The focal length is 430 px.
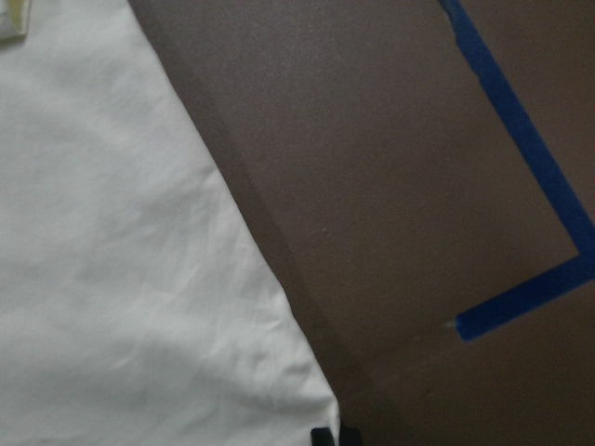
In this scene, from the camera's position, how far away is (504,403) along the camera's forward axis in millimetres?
153

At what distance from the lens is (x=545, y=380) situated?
153mm

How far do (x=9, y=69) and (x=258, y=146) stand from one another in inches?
4.46

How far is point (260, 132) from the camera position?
173mm

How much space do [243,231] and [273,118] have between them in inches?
1.89

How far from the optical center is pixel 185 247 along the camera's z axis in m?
0.166

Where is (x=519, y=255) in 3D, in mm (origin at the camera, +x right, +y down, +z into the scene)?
(82, 12, 160)

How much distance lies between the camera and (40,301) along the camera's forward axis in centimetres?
16.8

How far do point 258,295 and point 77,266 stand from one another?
0.073 metres

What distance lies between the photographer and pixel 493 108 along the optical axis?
16.9 cm

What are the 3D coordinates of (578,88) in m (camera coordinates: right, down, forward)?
(0.110, -0.052, 0.168)

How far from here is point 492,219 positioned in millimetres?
163

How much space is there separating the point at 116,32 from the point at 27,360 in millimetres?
136

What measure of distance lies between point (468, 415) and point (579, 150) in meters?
0.108

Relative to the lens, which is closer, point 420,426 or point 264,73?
point 420,426

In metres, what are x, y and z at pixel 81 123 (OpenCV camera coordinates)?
(-0.089, -0.040, 0.176)

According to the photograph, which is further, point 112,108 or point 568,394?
point 112,108

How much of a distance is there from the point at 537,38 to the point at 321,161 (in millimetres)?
100

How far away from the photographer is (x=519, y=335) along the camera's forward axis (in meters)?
0.156

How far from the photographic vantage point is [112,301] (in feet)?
0.543
